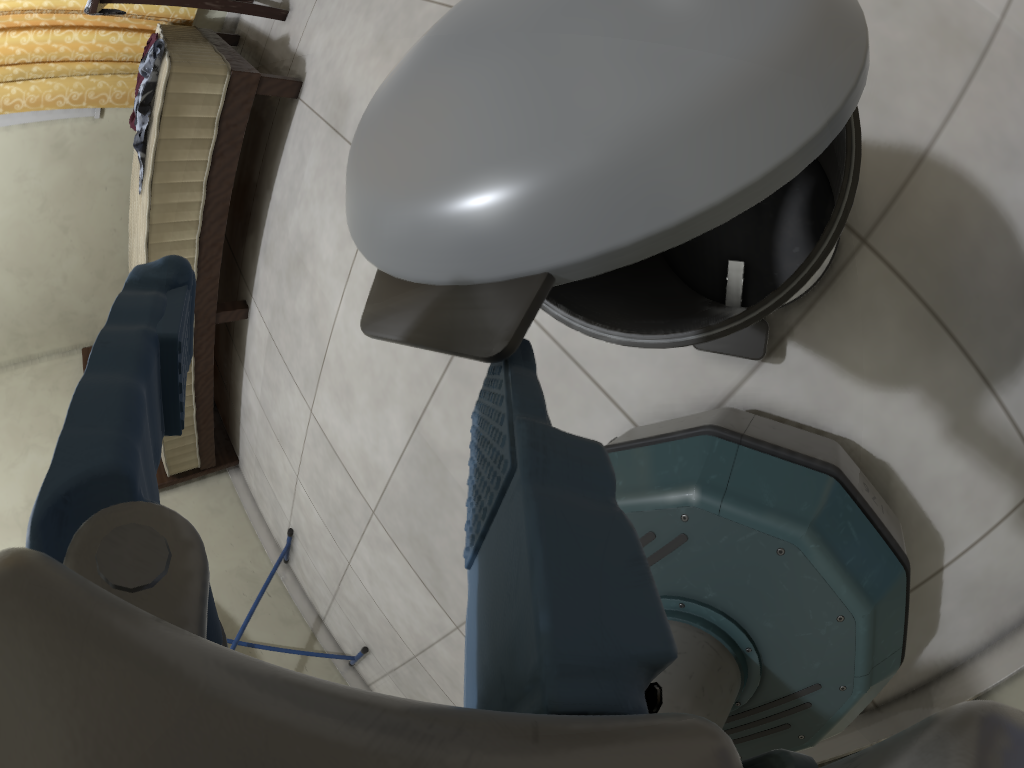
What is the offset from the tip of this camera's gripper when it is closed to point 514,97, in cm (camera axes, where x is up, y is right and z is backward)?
(7.7, 1.0, 3.7)

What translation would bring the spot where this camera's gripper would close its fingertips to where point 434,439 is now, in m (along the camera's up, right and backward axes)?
(-0.122, -0.157, -0.799)

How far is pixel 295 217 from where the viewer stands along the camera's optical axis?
1.193m

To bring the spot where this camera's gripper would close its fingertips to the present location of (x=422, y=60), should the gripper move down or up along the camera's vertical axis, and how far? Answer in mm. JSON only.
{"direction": "up", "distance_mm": 126}

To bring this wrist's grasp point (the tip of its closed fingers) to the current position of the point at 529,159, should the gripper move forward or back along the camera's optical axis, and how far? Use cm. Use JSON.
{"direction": "back", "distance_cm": 4.1}

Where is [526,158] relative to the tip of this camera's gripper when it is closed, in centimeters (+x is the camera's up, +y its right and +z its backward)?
(5.4, 1.3, 4.0)

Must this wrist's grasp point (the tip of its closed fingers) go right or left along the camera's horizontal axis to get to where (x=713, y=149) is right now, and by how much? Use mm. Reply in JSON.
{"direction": "right", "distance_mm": 56}

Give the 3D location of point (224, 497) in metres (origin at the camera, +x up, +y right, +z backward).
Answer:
(-0.629, -1.592, -2.073)

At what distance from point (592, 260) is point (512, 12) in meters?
0.100

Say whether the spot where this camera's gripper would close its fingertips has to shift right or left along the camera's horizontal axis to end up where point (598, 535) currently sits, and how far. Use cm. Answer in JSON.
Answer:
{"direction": "right", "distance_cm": 2.2}

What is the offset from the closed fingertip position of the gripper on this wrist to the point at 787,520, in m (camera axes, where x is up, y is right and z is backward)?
(-0.126, 0.257, -0.193)

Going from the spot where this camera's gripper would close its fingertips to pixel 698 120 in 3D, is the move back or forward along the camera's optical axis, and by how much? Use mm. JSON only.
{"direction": "back", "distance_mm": 59}

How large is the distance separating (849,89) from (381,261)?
16.0cm

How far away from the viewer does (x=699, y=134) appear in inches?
3.38

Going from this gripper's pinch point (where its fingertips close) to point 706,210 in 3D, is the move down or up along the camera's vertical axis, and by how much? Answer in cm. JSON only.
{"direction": "up", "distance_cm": 3.7}

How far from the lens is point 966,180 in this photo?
0.276 m

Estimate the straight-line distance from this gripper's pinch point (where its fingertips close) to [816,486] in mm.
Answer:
366

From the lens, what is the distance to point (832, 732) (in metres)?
0.323

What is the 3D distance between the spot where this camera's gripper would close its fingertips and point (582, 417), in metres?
0.563

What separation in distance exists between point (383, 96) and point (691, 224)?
154mm
